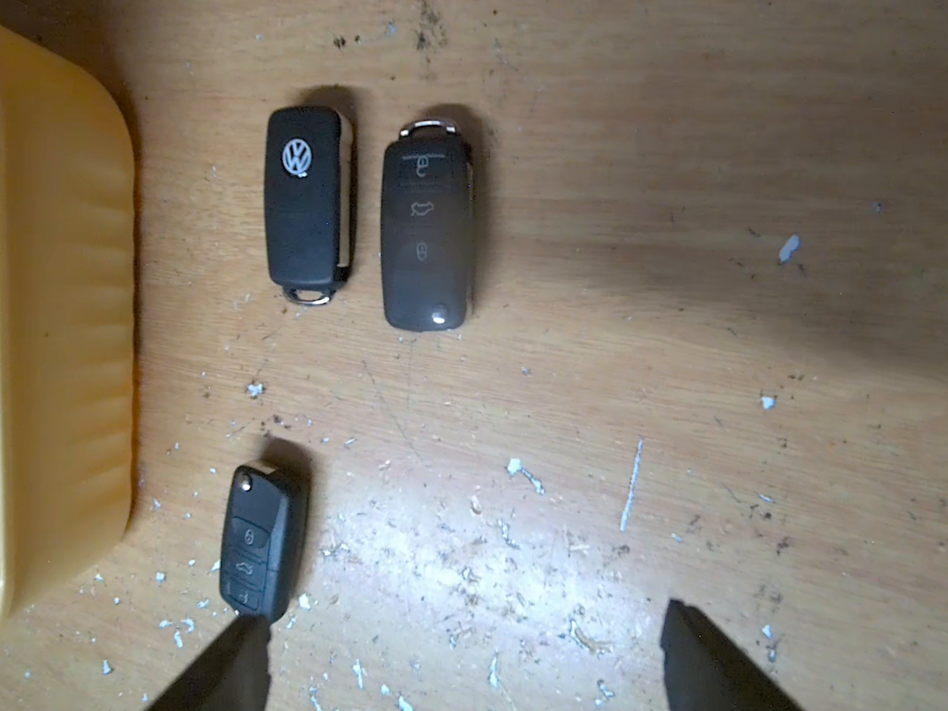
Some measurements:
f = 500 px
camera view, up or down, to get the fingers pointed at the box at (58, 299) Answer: up
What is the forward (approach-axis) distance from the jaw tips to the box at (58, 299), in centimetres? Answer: 11.8 centimeters
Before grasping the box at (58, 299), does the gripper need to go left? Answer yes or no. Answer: yes
